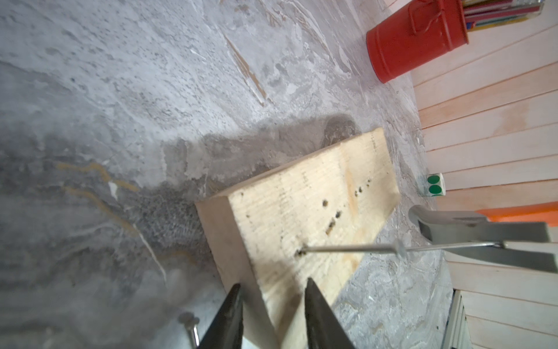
Aligning the TCP with the pale rectangular wooden block at (326, 199) requires a shift to the right.
The pale rectangular wooden block at (326, 199) lies ahead of the gripper tips, along the gripper axis, by 4.1 centimetres.
